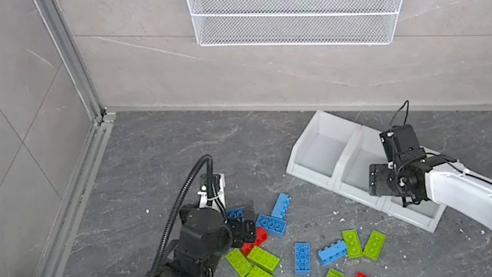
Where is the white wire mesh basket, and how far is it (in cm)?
(359, 9), 89.9 cm
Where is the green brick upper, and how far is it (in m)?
(267, 260), 0.929 m
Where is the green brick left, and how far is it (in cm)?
(236, 260), 94.1 cm
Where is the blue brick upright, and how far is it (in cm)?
(281, 210), 99.2 cm
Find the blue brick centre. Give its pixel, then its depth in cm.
(304, 267), 92.1 cm
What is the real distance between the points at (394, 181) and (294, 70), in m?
0.466
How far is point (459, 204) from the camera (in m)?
0.659
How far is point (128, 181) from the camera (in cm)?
108.1
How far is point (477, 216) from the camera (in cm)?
62.3
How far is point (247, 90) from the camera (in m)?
1.226
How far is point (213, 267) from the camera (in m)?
0.711
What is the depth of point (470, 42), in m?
1.104
